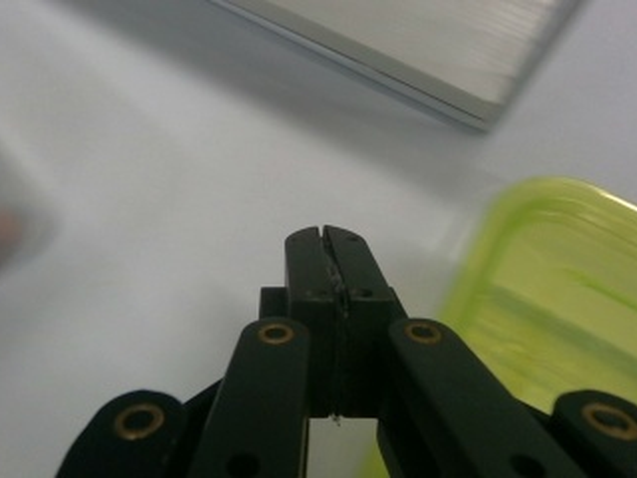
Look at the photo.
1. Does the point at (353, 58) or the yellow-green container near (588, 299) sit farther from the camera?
point at (353, 58)
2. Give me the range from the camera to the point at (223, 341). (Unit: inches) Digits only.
5.8
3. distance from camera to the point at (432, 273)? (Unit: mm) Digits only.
162
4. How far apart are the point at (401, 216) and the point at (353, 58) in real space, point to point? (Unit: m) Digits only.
0.076
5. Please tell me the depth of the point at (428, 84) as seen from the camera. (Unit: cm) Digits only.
18.4
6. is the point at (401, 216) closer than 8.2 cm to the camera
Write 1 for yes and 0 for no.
0
